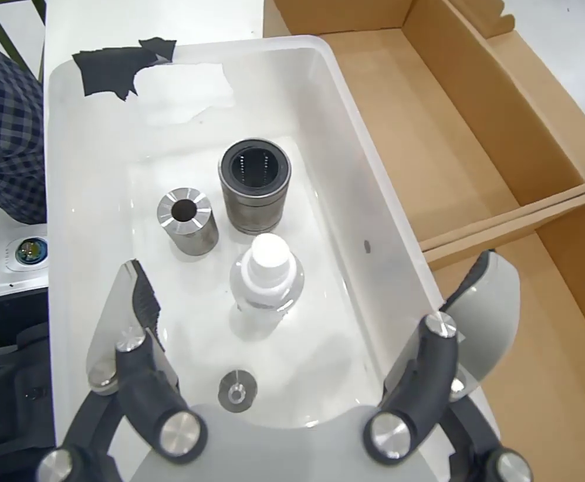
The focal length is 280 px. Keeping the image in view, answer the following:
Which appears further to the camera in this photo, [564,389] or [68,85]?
[564,389]

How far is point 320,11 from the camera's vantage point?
326 millimetres

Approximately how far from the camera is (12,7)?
105.7 centimetres

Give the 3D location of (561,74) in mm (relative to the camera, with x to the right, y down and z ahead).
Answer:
(1545, -958, 1456)

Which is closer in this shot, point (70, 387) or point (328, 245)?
point (70, 387)

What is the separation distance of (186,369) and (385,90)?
14.33 inches

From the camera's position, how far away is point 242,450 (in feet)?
0.182

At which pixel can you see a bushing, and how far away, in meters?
(187, 219), 0.213 meters

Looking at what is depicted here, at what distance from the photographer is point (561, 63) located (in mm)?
1501

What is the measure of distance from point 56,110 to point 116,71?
0.155 feet

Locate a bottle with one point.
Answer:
(266, 278)

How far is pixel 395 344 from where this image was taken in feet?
0.666

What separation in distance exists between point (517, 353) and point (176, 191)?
323mm

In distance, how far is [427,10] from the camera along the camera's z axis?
337mm

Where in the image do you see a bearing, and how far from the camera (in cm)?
(254,178), 22.6 cm

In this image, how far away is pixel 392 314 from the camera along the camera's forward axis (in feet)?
0.642

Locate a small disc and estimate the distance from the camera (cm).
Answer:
[237,391], 17.1 cm

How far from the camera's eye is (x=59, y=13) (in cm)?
32.9

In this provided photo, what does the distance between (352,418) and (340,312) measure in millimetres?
183

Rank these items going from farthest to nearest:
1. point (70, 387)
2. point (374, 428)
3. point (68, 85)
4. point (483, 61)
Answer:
point (483, 61) > point (68, 85) > point (70, 387) > point (374, 428)

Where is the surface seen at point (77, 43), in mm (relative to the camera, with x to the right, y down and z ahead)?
(-253, -232, 313)

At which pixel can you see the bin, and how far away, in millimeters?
[366, 196], 195 millimeters
